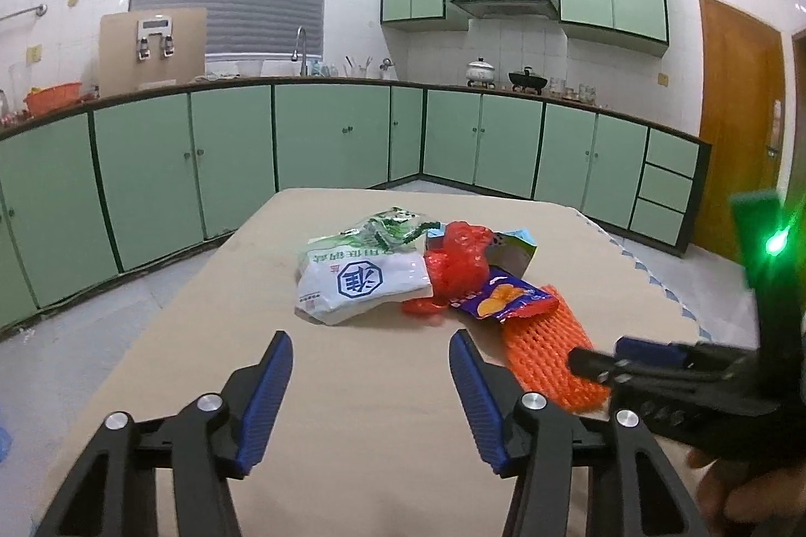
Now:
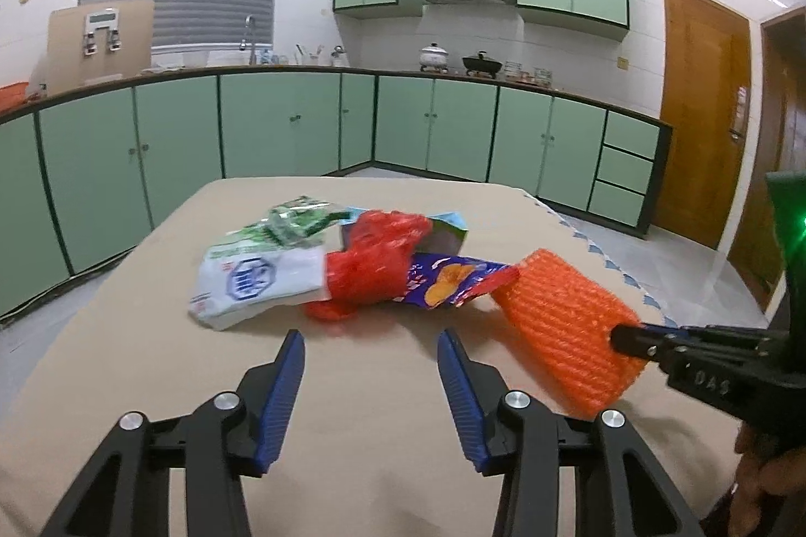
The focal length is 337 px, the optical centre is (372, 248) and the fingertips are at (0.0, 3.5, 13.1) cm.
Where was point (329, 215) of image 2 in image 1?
[422, 225]
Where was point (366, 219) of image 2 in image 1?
[452, 230]
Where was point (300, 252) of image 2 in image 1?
[400, 257]
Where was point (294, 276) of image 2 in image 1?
[400, 277]
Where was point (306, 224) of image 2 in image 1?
[404, 232]
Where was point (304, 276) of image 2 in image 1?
[408, 277]
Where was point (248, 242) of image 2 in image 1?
[348, 247]
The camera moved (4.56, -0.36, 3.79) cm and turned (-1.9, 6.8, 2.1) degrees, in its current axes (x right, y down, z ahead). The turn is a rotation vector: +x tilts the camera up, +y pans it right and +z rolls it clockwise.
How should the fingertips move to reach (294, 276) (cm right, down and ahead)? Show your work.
Match in image 1: (400, 277)
Lens distortion: small
With the camera's turn undone = (400, 277) rotated by (1.9, -6.8, -2.1) degrees = (361, 265)
Disparity in x = 361 - 294 = 67 px
Pixels from centre = 361 - 372 = -11 px
Depth = (focal length * move right - pixels from centre * move ahead) / disparity = (337 * 4.56 - (-11) * 3.79) / 67 = (1536.72 - (-41.69)) / 67 = 1578.41 / 67 = 23.6 cm
Right of the camera = (x - centre x) * depth / focal length = (294 - 372) * 23.6 / 337 = -5.5 cm
Down from the camera = (y - centre y) * depth / focal length = (276 - 248) * 23.6 / 337 = 2.0 cm
From the fingertips = (right, down, depth) - fingertips = (-5.5, 2.0, 23.6) - (0.0, 3.5, 13.1) = (-5.5, -1.5, 10.5) cm
Between the fingers? no
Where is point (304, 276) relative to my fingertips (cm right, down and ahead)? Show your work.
Match in image 1: (408, 277)
Lens distortion: small
With the camera's turn undone = (408, 277) rotated by (1.9, -6.8, -2.1) degrees = (369, 265)
Disparity in x = 369 - 304 = 65 px
Pixels from centre = 369 - 372 = -3 px
Depth = (focal length * move right - pixels from centre * move ahead) / disparity = (337 * 4.56 - (-3) * 3.79) / 65 = (1536.72 - (-11.37)) / 65 = 1548.09 / 65 = 23.8 cm
Right of the camera = (x - centre x) * depth / focal length = (304 - 372) * 23.8 / 337 = -4.8 cm
Down from the camera = (y - centre y) * depth / focal length = (276 - 248) * 23.8 / 337 = 2.0 cm
From the fingertips = (right, down, depth) - fingertips = (-4.8, 2.0, 23.8) - (0.0, 3.5, 13.1) = (-4.8, -1.5, 10.7) cm
Between the fingers? no
